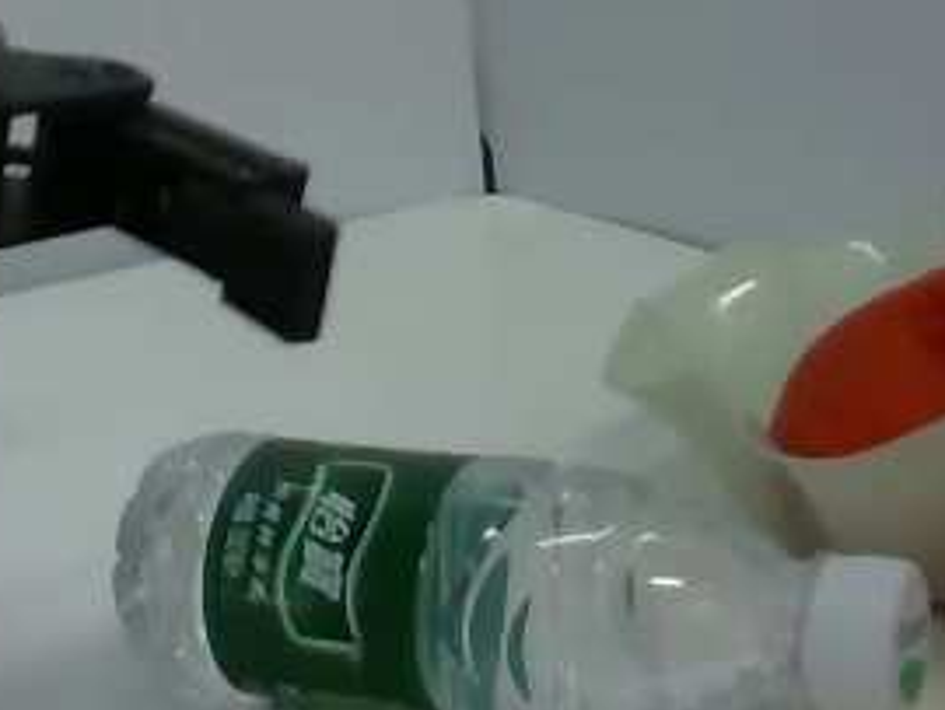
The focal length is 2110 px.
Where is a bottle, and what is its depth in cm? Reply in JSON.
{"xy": [523, 599], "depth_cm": 43.3}
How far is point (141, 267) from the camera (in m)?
0.91
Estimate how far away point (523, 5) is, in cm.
92.9
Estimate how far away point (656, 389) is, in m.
0.52
